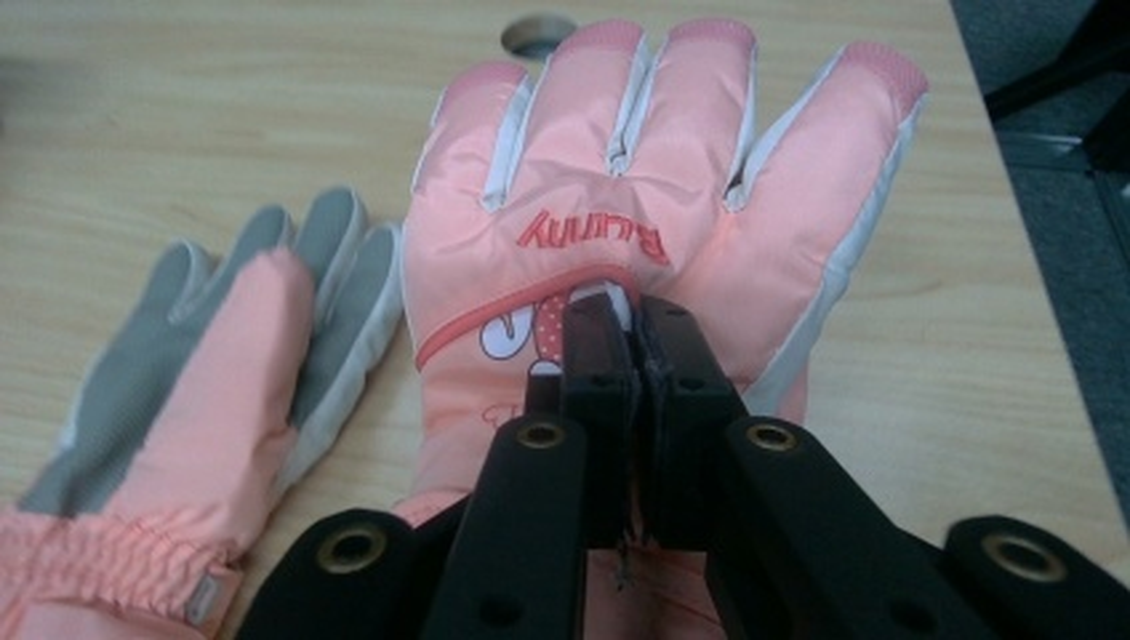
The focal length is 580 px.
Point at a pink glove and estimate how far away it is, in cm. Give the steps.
Location: (600, 180)
Edges: (405, 267), (847, 279)
Apparent size = √((847 - 405)² + (279 - 267)²) = 442 px
Actual size ≈ 9.6 cm
Distance from the camera = focal length · actual size / apparent size = 580 · 9.6 / 442 = 12.6 cm
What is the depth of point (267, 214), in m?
0.254
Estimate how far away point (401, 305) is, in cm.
23.2
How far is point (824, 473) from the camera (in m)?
0.063
